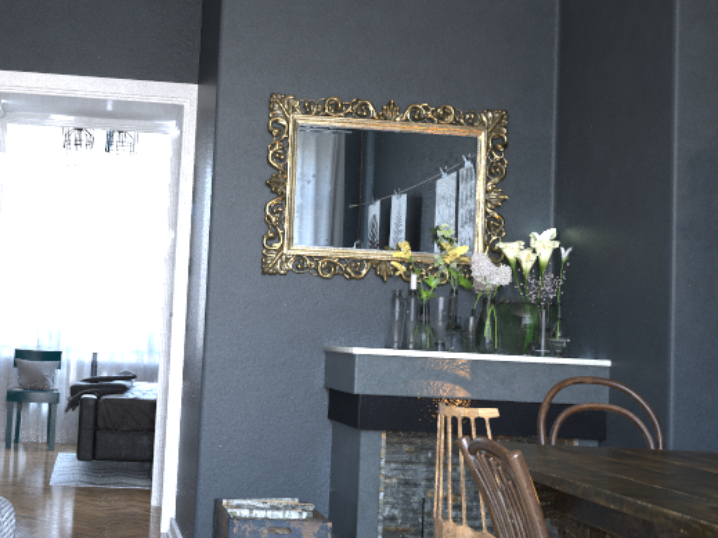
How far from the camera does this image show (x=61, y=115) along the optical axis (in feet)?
23.0

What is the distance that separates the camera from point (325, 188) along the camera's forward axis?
5.22 m

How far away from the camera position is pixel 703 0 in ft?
14.6

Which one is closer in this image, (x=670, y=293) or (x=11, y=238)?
(x=670, y=293)

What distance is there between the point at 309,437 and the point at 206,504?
19.9 inches

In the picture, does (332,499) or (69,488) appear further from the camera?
(69,488)

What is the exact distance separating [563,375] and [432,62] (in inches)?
58.9

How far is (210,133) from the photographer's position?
17.5 feet

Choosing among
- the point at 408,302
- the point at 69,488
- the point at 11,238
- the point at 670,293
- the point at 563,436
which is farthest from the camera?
the point at 11,238

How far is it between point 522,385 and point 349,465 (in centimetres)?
73

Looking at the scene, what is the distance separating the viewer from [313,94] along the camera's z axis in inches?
207

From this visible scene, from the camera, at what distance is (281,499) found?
16.0 feet

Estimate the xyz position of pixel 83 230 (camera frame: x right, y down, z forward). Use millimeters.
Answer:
(-2403, -335, 10544)

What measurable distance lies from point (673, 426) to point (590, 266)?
0.91 meters

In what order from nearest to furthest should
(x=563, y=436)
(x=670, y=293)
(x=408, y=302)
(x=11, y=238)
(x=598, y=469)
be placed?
(x=598, y=469) < (x=670, y=293) < (x=563, y=436) < (x=408, y=302) < (x=11, y=238)

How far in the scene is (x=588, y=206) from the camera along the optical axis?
200 inches

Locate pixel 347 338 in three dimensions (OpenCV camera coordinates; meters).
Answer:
(-0.05, 0.29, 5.23)

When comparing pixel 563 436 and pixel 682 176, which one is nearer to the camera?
pixel 682 176

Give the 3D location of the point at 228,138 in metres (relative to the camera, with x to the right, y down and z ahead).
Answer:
(-0.55, -0.55, 5.16)

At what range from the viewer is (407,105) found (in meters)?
5.34

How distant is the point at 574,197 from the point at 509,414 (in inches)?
40.7

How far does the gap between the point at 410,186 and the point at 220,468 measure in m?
1.44

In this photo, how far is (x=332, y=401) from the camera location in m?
5.10
